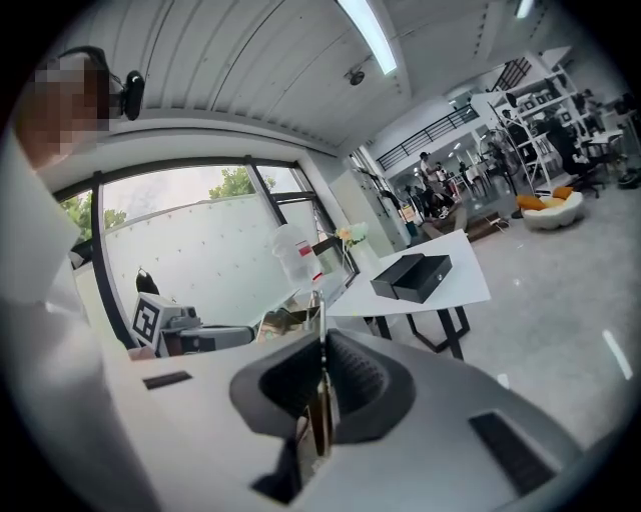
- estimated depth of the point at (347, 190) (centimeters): 211.5
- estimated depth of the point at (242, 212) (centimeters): 148.0
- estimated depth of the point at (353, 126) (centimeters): 254.0
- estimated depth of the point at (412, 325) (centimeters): 110.4
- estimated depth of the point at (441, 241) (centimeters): 80.6
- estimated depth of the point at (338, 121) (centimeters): 224.7
